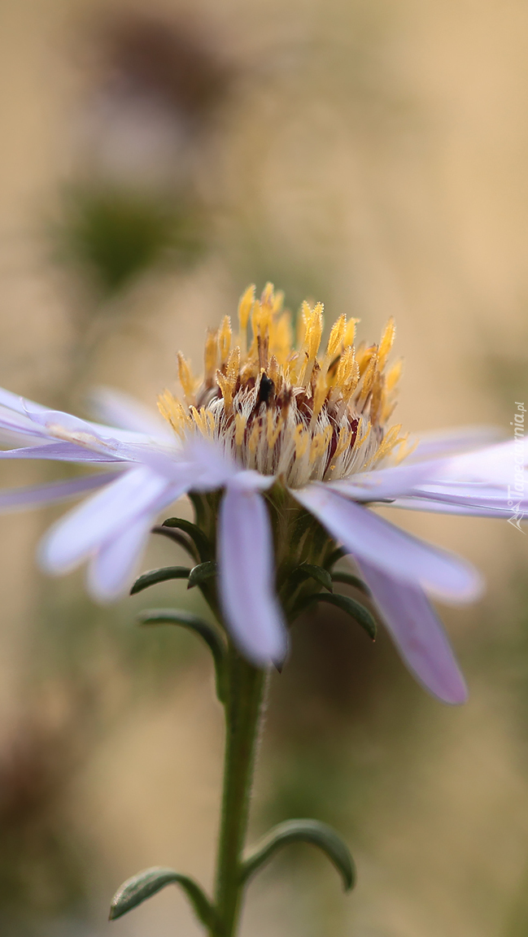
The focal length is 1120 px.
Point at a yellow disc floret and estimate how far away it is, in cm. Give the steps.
Location: (292, 394)
Edge pixels: (179, 371), (406, 435)
Span in pixels = √((406 - 179)² + (435 - 371)²) = 236 px
Real span ≈ 1.2 cm
Depth = focal length · real span / span in pixels = 1120 · 1.2 / 236 = 5.7 cm
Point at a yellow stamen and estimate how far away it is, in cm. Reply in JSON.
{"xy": [210, 357], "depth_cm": 6.1}
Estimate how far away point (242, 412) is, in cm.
5.4
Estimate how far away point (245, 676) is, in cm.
5.2
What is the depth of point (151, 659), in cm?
8.7
